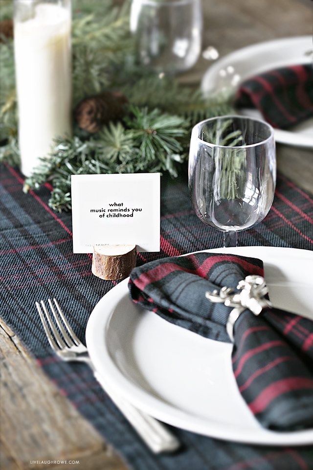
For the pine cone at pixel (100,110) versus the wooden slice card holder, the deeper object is the pine cone.
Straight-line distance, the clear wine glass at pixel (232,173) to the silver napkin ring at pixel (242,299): 11.1 cm.
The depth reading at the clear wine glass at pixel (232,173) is 66.6 cm.
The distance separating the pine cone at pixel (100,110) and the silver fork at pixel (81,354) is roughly 37.1 cm.
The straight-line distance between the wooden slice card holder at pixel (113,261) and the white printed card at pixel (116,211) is 4.5 cm.
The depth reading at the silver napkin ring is 63.1 cm.
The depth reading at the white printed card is 69.9 cm.
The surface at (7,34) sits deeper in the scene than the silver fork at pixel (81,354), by 33.5 cm.
